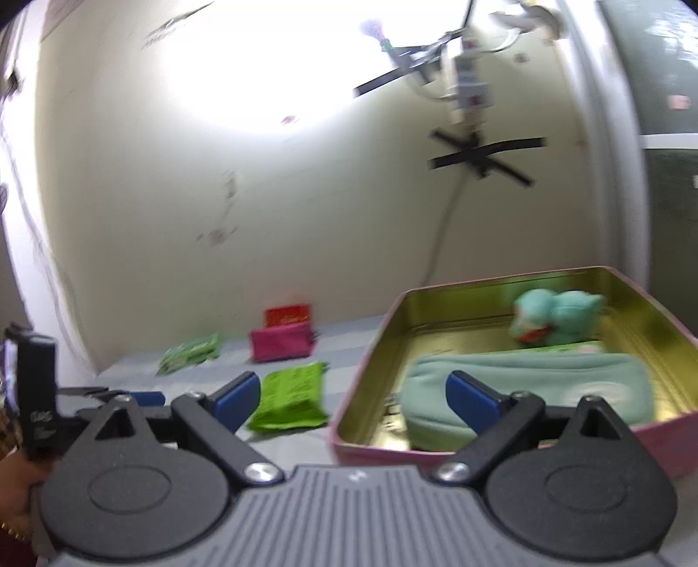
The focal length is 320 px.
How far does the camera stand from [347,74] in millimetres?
471

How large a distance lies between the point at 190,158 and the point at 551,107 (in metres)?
0.711

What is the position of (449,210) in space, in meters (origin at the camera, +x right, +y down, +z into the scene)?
(0.164, -0.167, 0.542)

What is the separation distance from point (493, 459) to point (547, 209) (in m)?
0.612

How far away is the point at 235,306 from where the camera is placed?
24.51 inches

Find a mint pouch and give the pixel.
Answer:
(536, 384)

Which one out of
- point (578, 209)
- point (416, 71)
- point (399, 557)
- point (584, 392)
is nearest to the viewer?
point (399, 557)

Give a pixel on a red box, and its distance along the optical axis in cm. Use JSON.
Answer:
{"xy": [287, 314], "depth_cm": 59.3}

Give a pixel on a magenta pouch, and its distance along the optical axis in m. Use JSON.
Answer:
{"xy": [281, 344], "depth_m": 0.497}

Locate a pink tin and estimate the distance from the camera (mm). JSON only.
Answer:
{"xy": [367, 375], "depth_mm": 289}

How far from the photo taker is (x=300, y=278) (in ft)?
1.961

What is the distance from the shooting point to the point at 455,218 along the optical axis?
54.7 centimetres

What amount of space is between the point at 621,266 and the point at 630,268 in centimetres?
4.3

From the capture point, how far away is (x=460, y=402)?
0.382ft

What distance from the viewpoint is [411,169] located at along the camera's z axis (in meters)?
0.524

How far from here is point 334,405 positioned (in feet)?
1.159

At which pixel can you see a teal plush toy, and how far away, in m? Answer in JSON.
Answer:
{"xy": [554, 318], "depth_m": 0.310}

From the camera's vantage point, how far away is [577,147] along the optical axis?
476 millimetres

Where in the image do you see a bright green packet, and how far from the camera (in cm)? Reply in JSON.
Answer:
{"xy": [292, 397], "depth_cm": 34.0}

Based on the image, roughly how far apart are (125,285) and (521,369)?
78.6cm

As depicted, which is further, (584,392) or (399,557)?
(584,392)

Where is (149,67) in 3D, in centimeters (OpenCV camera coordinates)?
(-45.3, -51.9, 45.5)
